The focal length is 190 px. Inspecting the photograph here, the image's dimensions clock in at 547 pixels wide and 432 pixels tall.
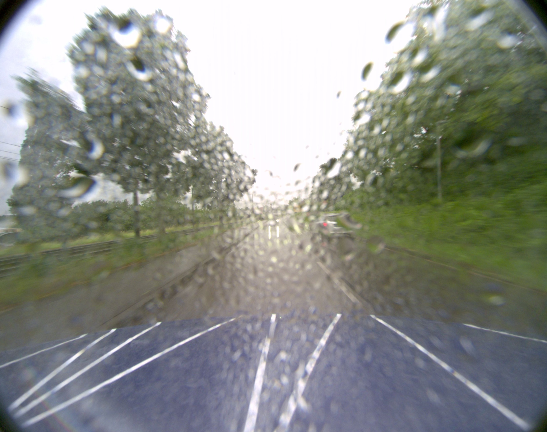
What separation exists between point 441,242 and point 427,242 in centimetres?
56

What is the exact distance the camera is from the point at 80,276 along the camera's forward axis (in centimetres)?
441

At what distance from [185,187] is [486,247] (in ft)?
37.7

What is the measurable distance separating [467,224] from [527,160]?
7.64 meters

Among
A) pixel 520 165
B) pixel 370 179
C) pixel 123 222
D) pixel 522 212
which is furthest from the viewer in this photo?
pixel 123 222

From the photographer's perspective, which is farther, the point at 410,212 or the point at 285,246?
the point at 410,212

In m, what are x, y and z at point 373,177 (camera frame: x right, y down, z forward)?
(10.24, -4.15, 19.79)

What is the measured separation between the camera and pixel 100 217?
4561 cm

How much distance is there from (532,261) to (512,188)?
888 centimetres

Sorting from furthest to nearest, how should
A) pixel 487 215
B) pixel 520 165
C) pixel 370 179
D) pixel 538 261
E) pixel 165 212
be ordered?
1. pixel 165 212
2. pixel 370 179
3. pixel 520 165
4. pixel 487 215
5. pixel 538 261

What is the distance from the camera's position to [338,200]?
43.4 metres

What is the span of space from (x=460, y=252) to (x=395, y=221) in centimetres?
579

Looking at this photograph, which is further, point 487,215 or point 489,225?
point 487,215

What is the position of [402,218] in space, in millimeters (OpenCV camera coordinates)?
(7637, 25, 11490)

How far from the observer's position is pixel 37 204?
47350mm

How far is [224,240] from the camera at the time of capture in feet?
39.5

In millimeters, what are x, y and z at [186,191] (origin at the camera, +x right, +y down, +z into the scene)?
(-4278, -1319, 9317)

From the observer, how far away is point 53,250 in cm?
1411

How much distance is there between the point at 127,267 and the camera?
18.1 feet

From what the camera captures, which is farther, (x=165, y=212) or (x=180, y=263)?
(x=165, y=212)

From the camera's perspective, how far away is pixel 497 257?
16.6ft

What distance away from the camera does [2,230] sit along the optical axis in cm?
7164

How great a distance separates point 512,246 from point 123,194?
14040 millimetres
